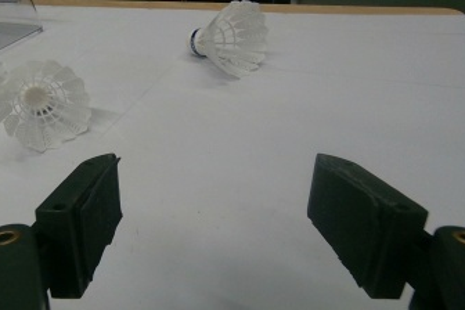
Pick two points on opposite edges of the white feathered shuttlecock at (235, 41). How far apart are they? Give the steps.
Physical span ≈ 5.9 cm
Edges: (211, 60), (264, 20)
Span in pixels = √((264 − 211)² + (60 − 20)²) = 66 px
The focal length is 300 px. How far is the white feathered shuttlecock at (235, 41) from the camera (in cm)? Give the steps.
Depth = focal length × physical span / span in pixels = 300 × 5.9 / 66 = 26.8 cm
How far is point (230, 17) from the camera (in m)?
0.262
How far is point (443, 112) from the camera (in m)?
0.214
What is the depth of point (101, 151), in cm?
21.7
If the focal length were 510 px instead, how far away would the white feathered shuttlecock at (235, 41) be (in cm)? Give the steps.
Depth = focal length × physical span / span in pixels = 510 × 5.9 / 66 = 45.6 cm
